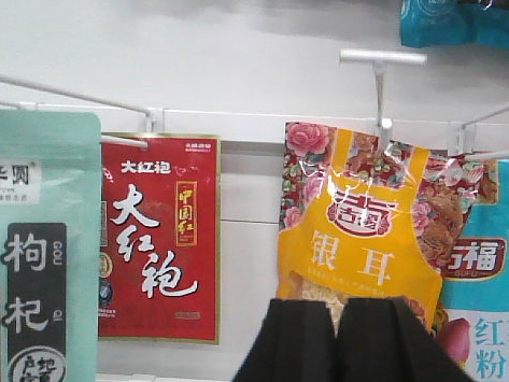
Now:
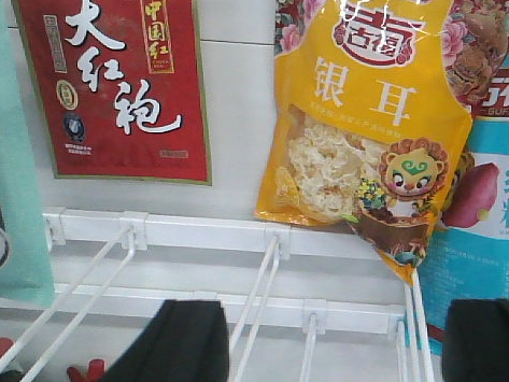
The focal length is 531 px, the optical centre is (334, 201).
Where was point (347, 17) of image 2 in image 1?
[337, 200]
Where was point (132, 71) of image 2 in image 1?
[162, 244]
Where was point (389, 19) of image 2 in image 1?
[370, 202]
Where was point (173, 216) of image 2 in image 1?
[179, 378]
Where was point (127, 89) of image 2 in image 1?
[155, 259]
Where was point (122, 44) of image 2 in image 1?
[156, 223]
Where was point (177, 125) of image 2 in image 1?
[193, 289]
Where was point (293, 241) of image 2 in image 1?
out of view
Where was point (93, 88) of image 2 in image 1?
[126, 259]
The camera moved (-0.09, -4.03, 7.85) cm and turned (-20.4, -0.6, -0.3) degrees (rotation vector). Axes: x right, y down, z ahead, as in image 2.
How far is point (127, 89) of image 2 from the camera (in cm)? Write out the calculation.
Match in image 1: (155, 259)
Lens distortion: small
Without the rotation = (155, 259) rotated by (20.4, 0.6, 0.3) degrees = (157, 66)
Disparity in x = 157 - 127 = 30 px
Pixels from centre = 157 - 334 = -177 px
Depth = (focal length * move right - pixels from centre * move ahead) / disparity = (531 * (-0.09) - (-177) * 7.85) / 30 = (-47.79 - (-1389.45)) / 30 = 1341.66 / 30 = 44.7 cm
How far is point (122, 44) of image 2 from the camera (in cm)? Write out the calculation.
Match in image 1: (156, 223)
Lens distortion: small
Without the rotation = (156, 223) rotated by (20.4, 0.6, 0.3) degrees = (154, 27)
Disparity in x = 154 - 122 = 32 px
Pixels from centre = 154 - 334 = -180 px
Depth = (focal length * move right - pixels from centre * move ahead) / disparity = (531 * (-0.09) - (-180) * 7.85) / 32 = (-47.79 - (-1413)) / 32 = 1365.21 / 32 = 42.7 cm
